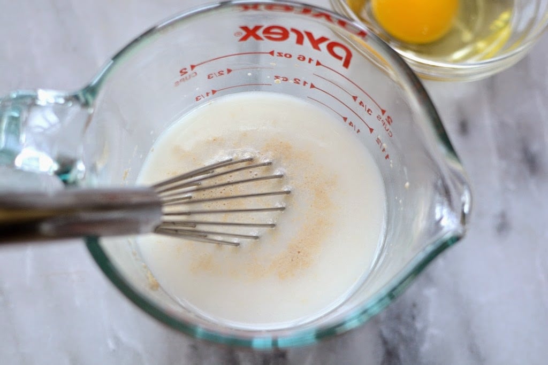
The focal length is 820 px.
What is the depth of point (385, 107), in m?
0.303
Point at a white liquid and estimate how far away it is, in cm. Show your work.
Position in the image: (301, 232)
Edge pixels: (257, 326), (288, 96)
Apparent size = √((288 - 257)² + (326 - 96)²) = 232 px
Actual size ≈ 8.9 cm
Depth = focal length × actual size / apparent size = 820 × 8.9 / 232 = 31.5 cm
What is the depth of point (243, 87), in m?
0.332
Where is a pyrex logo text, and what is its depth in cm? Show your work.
Position in the image: (298, 39)
Edge pixels: (241, 26), (351, 52)
Apparent size = √((351 - 241)² + (52 - 26)²) = 113 px
Actual size ≈ 4.2 cm
Depth = focal length × actual size / apparent size = 820 × 4.2 / 113 = 30.5 cm
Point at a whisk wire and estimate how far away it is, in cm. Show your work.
Position in the image: (197, 184)
Edge pixels: (162, 212), (289, 189)
Apparent size = √((289 - 162)² + (212 - 189)²) = 129 px
Actual size ≈ 4.8 cm
Depth = focal length × actual size / apparent size = 820 × 4.8 / 129 = 30.5 cm
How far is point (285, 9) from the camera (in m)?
0.286
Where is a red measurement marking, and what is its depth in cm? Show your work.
Position in the image: (231, 55)
Edge pixels: (190, 65), (273, 49)
Apparent size = √((273 - 190)² + (65 - 49)²) = 85 px
Actual size ≈ 3.2 cm
Depth = focal length × actual size / apparent size = 820 × 3.2 / 85 = 30.9 cm
